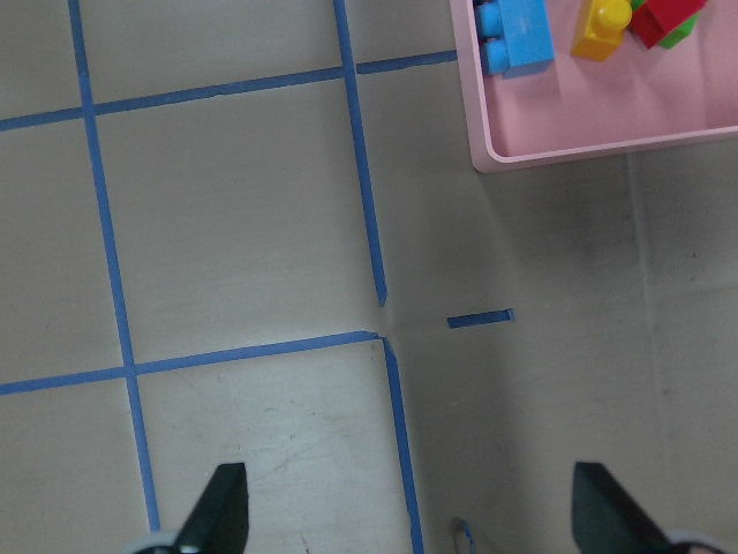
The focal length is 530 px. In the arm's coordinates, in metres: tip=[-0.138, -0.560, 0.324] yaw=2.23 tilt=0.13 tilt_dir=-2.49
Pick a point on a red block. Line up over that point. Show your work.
Red block: pixel (649, 22)
Where the gripper would land: (389, 347)
Offset right in the image ≈ 0.216 m
Offset up in the image ≈ 0.264 m
Image right, in the arm's axes = (cos(yaw), sin(yaw)) = (cos(2.23), sin(2.23)) = (-0.612, 0.790)
Image up, in the arm's axes = (-sin(yaw), cos(yaw)) = (-0.790, -0.612)
Move = offset right × image right + offset up × image up = 0.216 × (-0.612, 0.790) + 0.264 × (-0.790, -0.612) = (-0.341, 0.009) m
Goal = tip + move = (-0.138, -0.560) + (-0.341, 0.009) = (-0.479, -0.551) m
Distance to move = √((-0.341)² + 0.009²) = 0.341 m
Lined up before the move (within 0.02 m)? 0.341 ≥ 0.02, so no
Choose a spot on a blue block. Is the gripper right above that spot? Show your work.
Blue block: pixel (519, 51)
Where the gripper would land: (389, 347)
Offset right in the image ≈ 0.113 m
Offset up in the image ≈ 0.247 m
Image right, in the arm's axes = (cos(yaw), sin(yaw)) = (cos(2.23), sin(2.23)) = (-0.612, 0.790)
Image up, in the arm's axes = (-sin(yaw), cos(yaw)) = (-0.790, -0.612)
Move = offset right × image right + offset up × image up = 0.113 × (-0.612, 0.790) + 0.247 × (-0.790, -0.612) = (-0.264, -0.062) m
Goal = tip + move = (-0.138, -0.560) + (-0.264, -0.062) = (-0.402, -0.622) m
Distance to move = √((-0.264)² + (-0.062)²) = 0.271 m
Lined up (within 0.02 m)? 0.271 ≥ 0.02, so no
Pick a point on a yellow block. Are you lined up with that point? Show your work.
Yellow block: pixel (603, 17)
Where the gripper would land: (389, 347)
Offset right in the image ≈ 0.174 m
Offset up in the image ≈ 0.264 m
Image right, in the arm's axes = (cos(yaw), sin(yaw)) = (cos(2.23), sin(2.23)) = (-0.612, 0.790)
Image up, in the arm's axes = (-sin(yaw), cos(yaw)) = (-0.790, -0.612)
Move = offset right × image right + offset up × image up = 0.174 × (-0.612, 0.790) + 0.264 × (-0.790, -0.612) = (-0.315, -0.024) m
Goal = tip + move = (-0.138, -0.560) + (-0.315, -0.024) = (-0.453, -0.584) m
Distance to move = √((-0.315)² + (-0.024)²) = 0.316 m
Lined up (within 0.02 m)? 0.316 ≥ 0.02, so no
